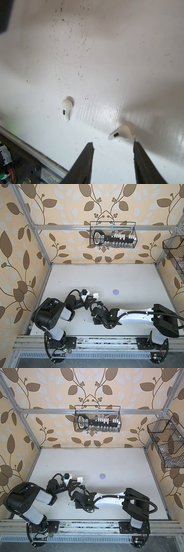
how far apart the spot at pixel (156, 11) and the table located at (153, 63) Answer: approximately 4.9 centimetres
In this picture, how far from the camera is the table located at (153, 63)? Answer: approximately 9.8 centimetres
In this picture, how far from the camera is the spot at pixel (105, 140)? Answer: approximately 14.1 centimetres
What depth would a depth sensor at the camera report for the spot at pixel (120, 11)? Answer: approximately 11.0 centimetres
Is the spot at pixel (123, 142) nearer the camera than the spot at pixel (77, 171) is? Reply YES or NO. Answer: NO
Please tell me whether the spot at pixel (140, 133) or the spot at pixel (10, 95) is farther from the camera. Answer: the spot at pixel (10, 95)
